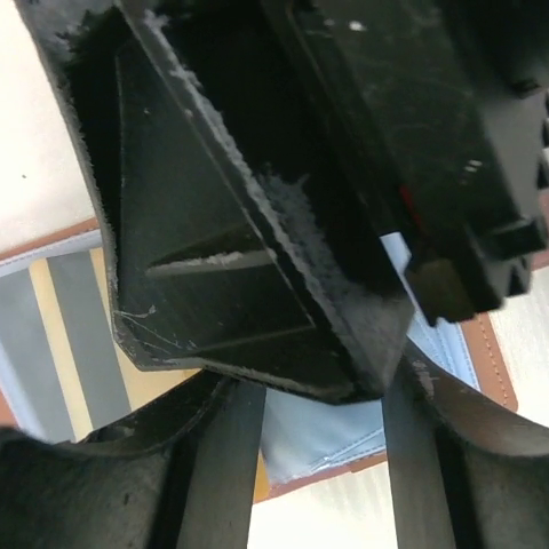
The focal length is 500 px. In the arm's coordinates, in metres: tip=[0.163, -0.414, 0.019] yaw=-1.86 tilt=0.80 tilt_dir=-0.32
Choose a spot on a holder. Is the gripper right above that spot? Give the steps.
Holder: pixel (7, 343)
Where the gripper would land: (321, 332)
Error right in the image ≈ -0.095 m
Error up in the image ≈ -0.001 m
Image right, in the arm's axes = (cos(yaw), sin(yaw)) = (cos(-1.86), sin(-1.86)) = (-0.285, -0.958)
Image up, in the arm's axes = (-sin(yaw), cos(yaw)) = (0.958, -0.285)
Move = error right × image right + error up × image up = -0.095 × (-0.285, -0.958) + (-0.001) × (0.958, -0.285) = (0.026, 0.091) m
Goal = tip + move = (0.163, -0.414) + (0.026, 0.091) = (0.189, -0.323) m
Length of the move = √(0.026² + 0.091²) = 0.095 m
Lined up (within 0.02 m)? 0.095 ≥ 0.02, so no
